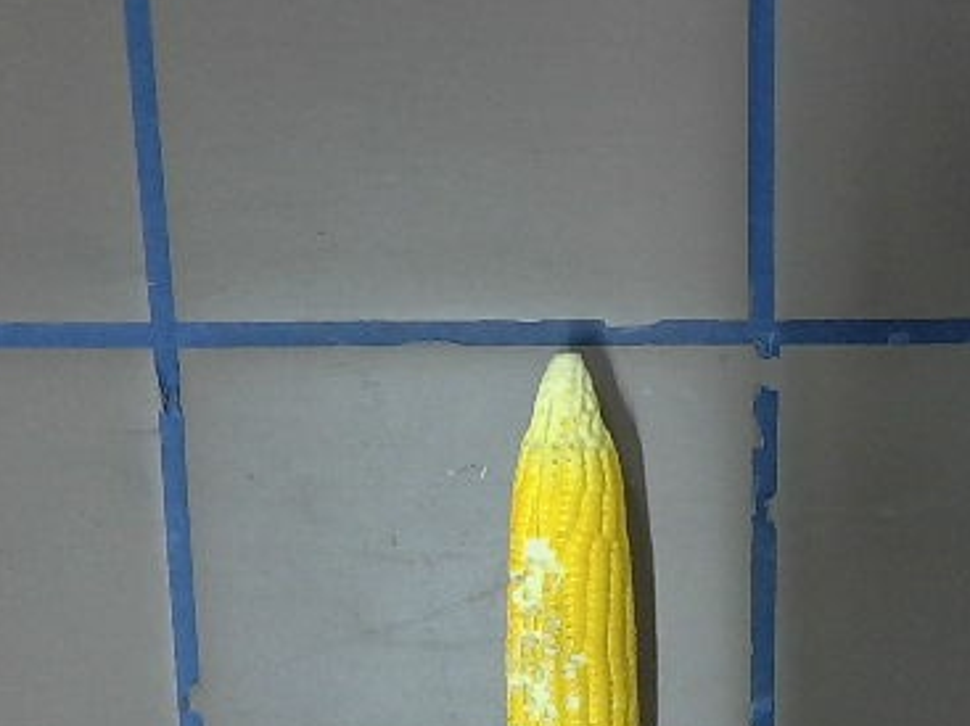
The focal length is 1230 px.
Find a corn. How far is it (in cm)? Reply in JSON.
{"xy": [569, 653], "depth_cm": 45.6}
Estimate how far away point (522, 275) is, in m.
0.479
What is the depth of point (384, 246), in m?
0.479
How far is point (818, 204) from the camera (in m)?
0.471
